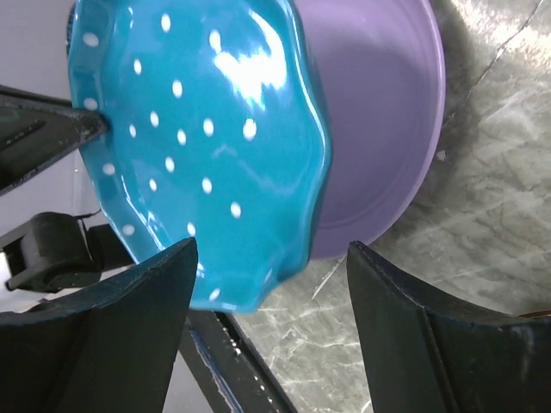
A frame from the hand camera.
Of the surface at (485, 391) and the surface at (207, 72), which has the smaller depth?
the surface at (485, 391)
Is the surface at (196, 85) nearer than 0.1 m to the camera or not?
no
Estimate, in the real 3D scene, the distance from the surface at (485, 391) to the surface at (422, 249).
0.158 m
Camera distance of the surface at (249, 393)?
0.356 m
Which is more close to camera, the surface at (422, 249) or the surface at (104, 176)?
the surface at (422, 249)
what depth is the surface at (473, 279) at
0.184 m
